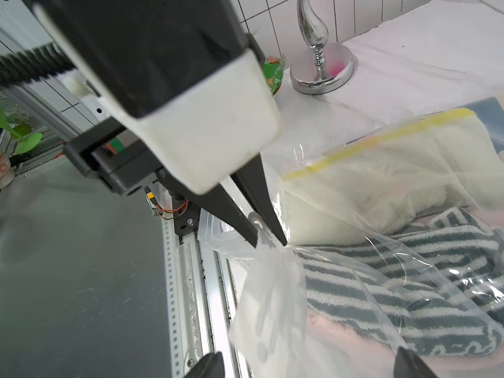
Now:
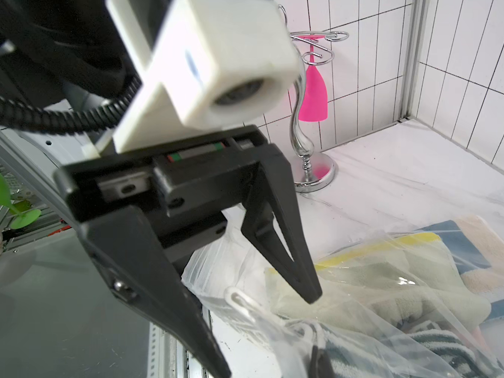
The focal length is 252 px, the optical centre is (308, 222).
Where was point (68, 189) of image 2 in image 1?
moved
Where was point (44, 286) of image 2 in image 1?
[59, 207]
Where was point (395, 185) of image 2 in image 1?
[427, 77]
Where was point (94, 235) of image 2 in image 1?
moved
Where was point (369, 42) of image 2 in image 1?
out of view
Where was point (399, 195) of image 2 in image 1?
[432, 89]
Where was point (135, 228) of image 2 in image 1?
moved
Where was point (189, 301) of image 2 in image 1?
moved
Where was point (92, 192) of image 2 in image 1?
moved
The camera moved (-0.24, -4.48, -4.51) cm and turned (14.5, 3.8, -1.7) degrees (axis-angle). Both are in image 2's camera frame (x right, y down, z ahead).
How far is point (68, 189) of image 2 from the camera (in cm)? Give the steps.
Same point in image 1: it moved, so can't triangulate
Depth by eye: about 9.9 cm
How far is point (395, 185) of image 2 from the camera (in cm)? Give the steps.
Same point in image 1: (427, 77)
Lens distortion: small, but non-square pixels can throw off triangulation
Depth by eye: about 64.0 cm
